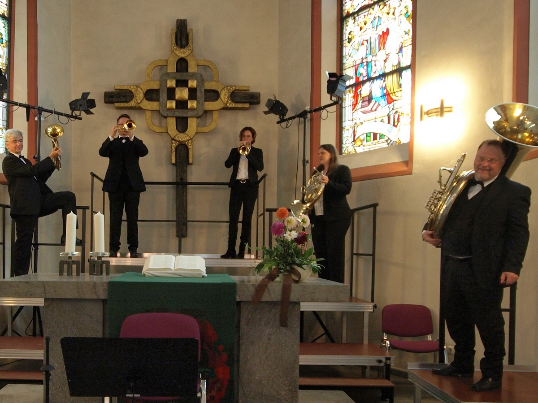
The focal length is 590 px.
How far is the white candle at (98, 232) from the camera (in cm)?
331.6
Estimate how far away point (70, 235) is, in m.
3.262
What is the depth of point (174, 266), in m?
3.361
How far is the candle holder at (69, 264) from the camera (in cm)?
337.1
